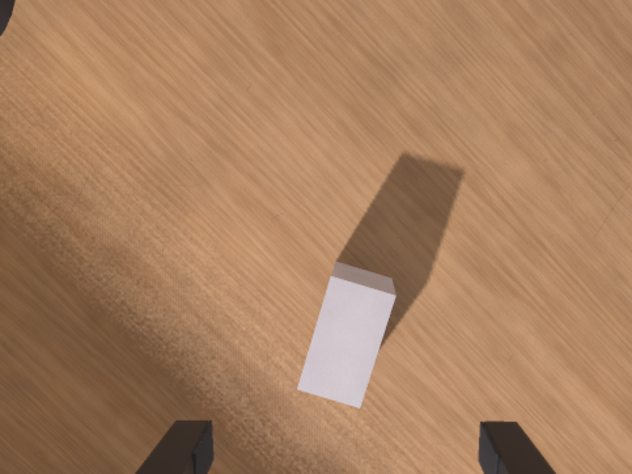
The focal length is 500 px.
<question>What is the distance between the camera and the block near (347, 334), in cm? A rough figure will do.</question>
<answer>Looking through the camera, the block near (347, 334) is about 21 centimetres away.</answer>
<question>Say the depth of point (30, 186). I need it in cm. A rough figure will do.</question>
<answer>The range from the camera to point (30, 186) is 25 centimetres.</answer>
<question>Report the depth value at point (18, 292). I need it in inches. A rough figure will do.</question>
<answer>The distance between the lens and point (18, 292) is 10 inches.</answer>
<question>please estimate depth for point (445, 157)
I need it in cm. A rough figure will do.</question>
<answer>Point (445, 157) has a depth from the camera of 23 centimetres.</answer>
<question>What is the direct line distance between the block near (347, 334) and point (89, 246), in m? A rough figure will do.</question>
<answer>distance from the block near (347, 334) to point (89, 246) is roughly 0.14 metres</answer>
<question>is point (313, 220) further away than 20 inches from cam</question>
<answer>nope</answer>
